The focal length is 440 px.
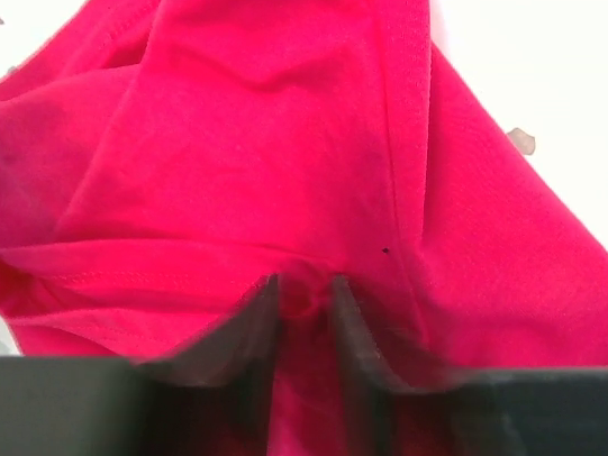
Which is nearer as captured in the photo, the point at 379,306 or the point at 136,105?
the point at 379,306

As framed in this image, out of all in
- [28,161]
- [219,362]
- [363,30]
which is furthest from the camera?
[28,161]

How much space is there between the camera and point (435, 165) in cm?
12.9

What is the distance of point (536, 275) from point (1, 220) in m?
0.211

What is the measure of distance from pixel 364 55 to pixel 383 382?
9.3 centimetres

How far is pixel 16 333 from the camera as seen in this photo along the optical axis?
0.189 metres

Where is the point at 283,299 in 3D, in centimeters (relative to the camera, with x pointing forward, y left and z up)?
(15.0, 0.7, -2.4)

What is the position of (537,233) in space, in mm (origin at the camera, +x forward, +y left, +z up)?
(126, -68, -1)

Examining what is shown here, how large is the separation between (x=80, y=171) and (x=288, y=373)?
0.114 metres

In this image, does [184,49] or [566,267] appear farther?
[184,49]

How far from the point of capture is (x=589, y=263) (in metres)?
0.126

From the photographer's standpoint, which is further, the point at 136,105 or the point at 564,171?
the point at 136,105

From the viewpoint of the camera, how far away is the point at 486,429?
0.033 meters

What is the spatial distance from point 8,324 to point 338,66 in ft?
0.574

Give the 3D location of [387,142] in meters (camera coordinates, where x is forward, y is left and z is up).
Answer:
(0.123, -0.023, 0.024)

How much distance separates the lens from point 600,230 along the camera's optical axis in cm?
13.6

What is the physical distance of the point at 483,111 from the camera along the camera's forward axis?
0.132 meters

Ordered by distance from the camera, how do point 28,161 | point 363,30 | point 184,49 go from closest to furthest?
point 363,30 → point 184,49 → point 28,161

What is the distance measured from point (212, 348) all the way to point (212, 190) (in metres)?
0.086

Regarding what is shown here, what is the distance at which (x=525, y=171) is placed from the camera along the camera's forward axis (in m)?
0.129

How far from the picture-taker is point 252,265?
15.4 cm

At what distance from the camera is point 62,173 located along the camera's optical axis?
18.0cm
